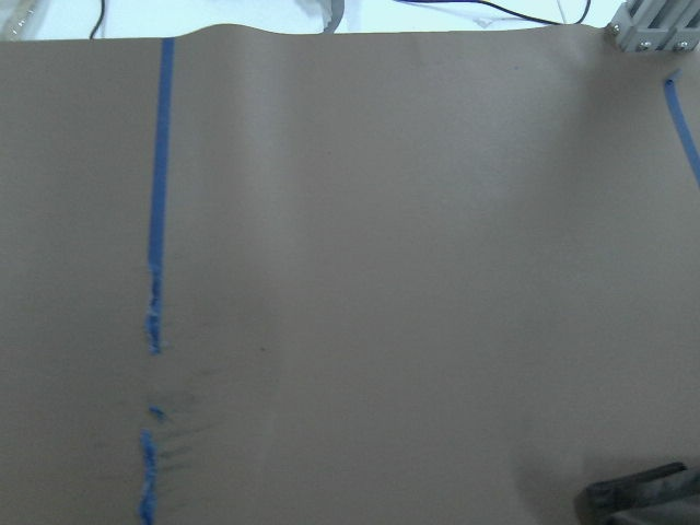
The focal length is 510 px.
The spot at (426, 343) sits 32.4 cm from the camera.
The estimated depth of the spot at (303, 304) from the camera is 33.0 cm.
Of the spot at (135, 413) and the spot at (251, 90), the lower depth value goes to the spot at (135, 413).
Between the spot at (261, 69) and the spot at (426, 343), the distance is 25.0 cm.
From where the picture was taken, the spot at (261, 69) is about 40.3 cm away.
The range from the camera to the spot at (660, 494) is 29.2 cm.
